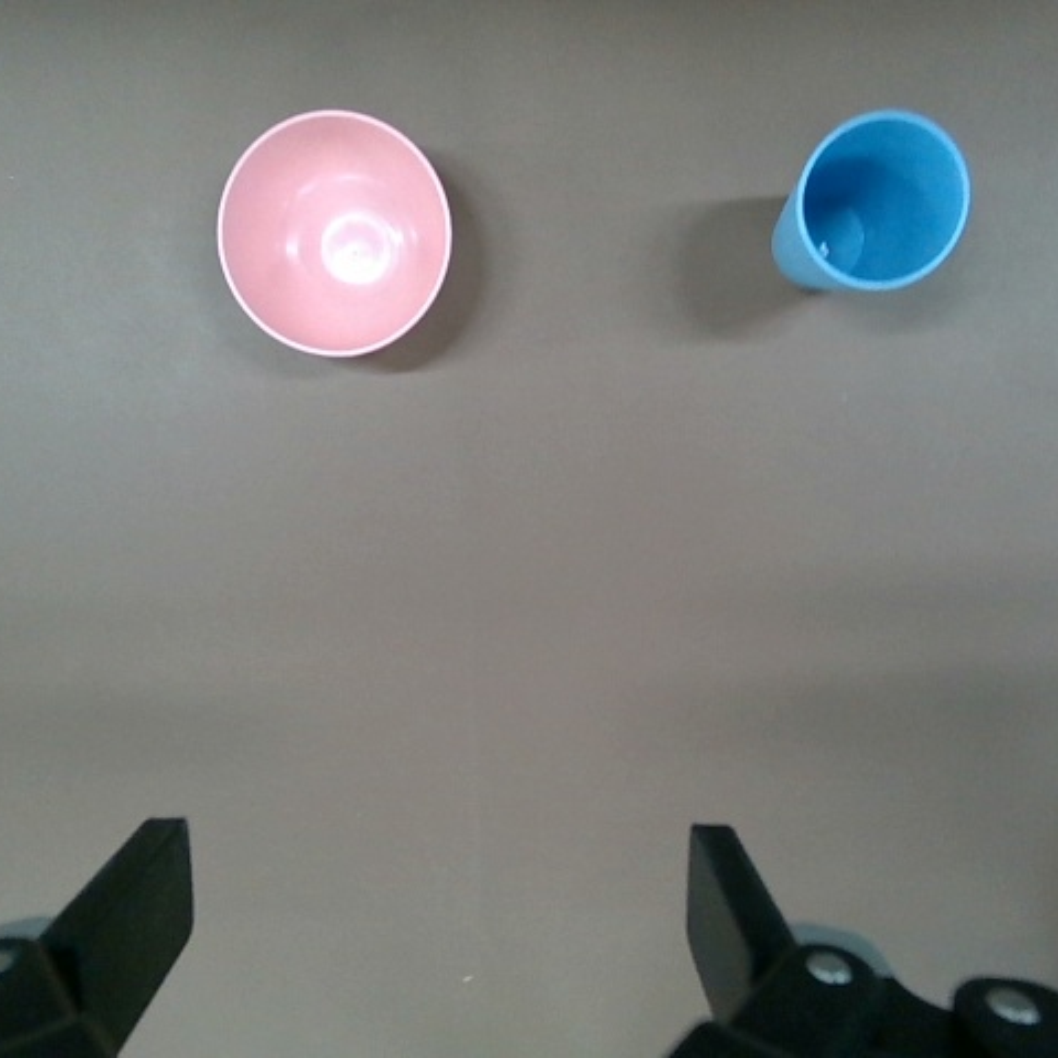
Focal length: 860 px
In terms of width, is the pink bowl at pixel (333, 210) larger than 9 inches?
nope
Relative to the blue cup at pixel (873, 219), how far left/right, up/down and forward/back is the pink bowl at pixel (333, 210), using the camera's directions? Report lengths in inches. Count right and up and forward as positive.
-12.6, 0.6, 1.0
